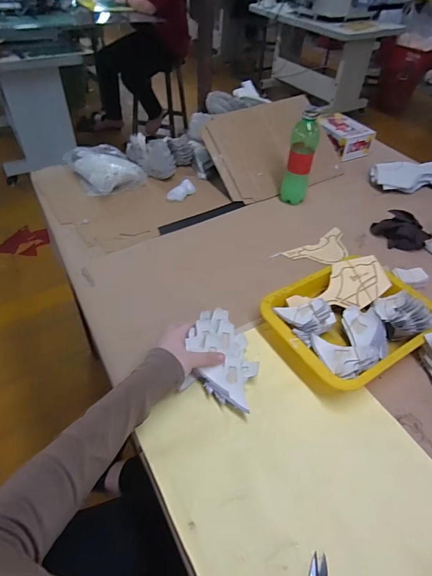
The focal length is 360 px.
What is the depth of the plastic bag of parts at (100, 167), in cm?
87.3
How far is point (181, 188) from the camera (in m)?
0.84
